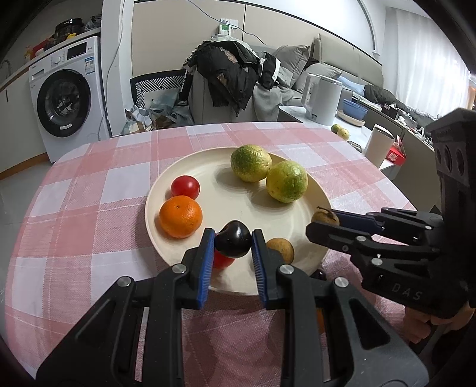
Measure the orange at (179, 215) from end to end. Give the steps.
Actual size: about 4.3 cm
Endpoints: (165, 201), (195, 231)
Size in pixels = sqrt((195 - 165)^2 + (231 - 201)^2) = 42 px
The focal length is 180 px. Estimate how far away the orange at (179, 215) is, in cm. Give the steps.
Distance from the camera = focal length * actual size / size in pixels = 180 * 4.3 / 42 = 18.4 cm
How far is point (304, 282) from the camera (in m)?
0.07
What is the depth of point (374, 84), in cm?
217.7
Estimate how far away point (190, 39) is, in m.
1.26
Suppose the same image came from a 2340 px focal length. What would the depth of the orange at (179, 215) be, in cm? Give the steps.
Distance from the camera = focal length * actual size / size in pixels = 2340 * 4.3 / 42 = 239.6 cm
